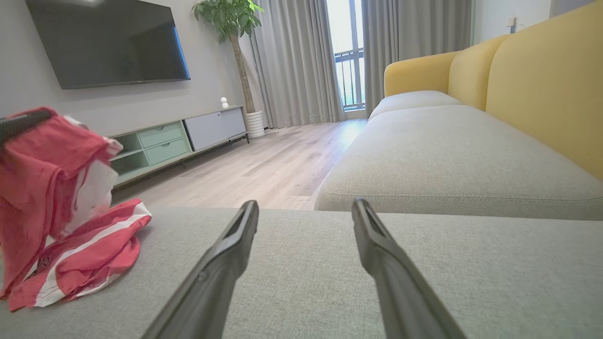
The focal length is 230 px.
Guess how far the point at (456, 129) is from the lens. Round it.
74 centimeters
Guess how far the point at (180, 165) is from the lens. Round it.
254 centimeters
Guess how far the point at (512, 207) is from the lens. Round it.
40 centimeters
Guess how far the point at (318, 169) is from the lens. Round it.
169 centimeters
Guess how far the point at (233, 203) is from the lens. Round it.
141 centimeters
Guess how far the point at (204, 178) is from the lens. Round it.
198 centimeters
